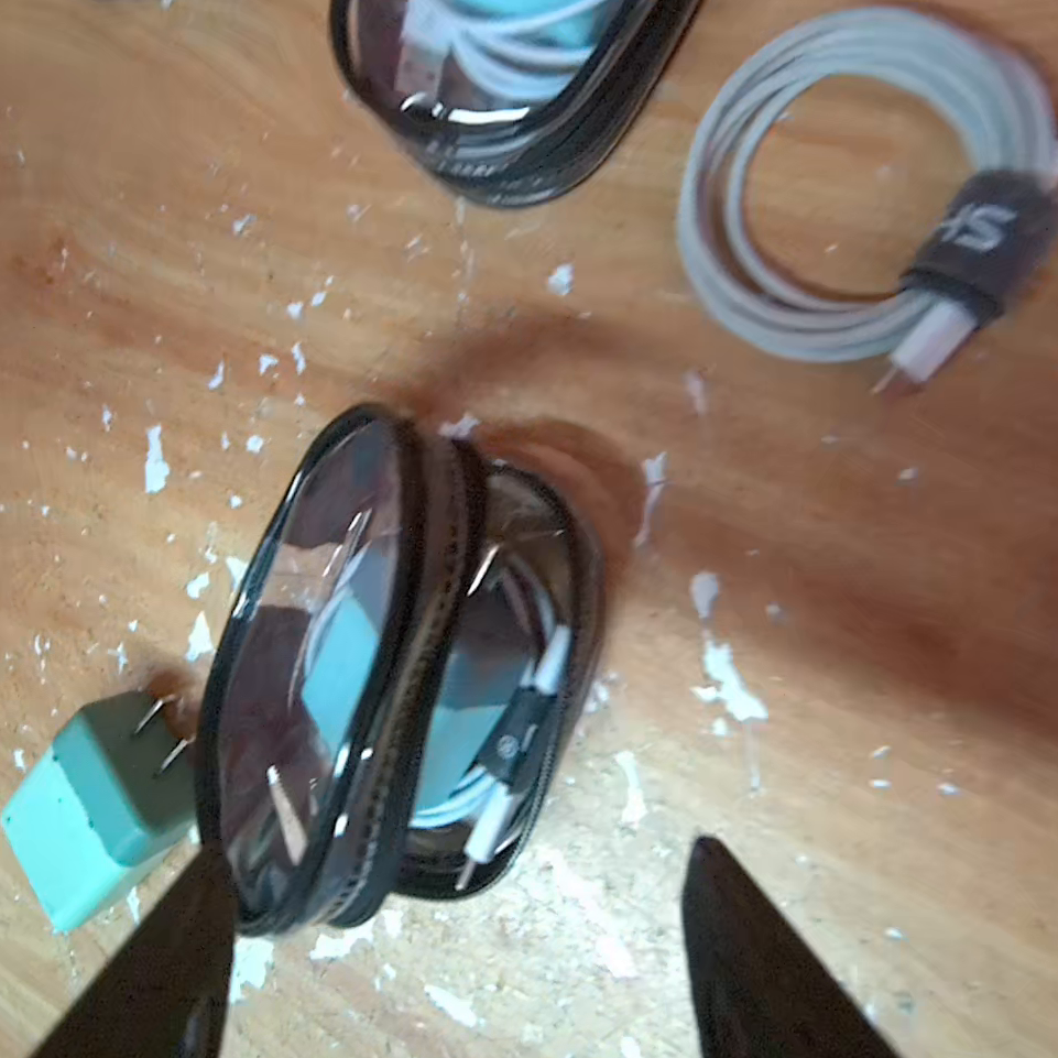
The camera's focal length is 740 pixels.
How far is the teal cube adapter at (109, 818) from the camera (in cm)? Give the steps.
Actual span ≈ 4.2 cm
Endpoints: (45, 754), (154, 863)
Apparent span = √((154 − 45)² + (863 − 754)²) = 154 px
Distance = focal length × actual span ÷ apparent span = 740 × 4.2 ÷ 154 = 20.2 cm
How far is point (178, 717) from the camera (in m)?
0.225
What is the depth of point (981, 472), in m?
0.157
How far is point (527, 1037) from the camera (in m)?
0.183
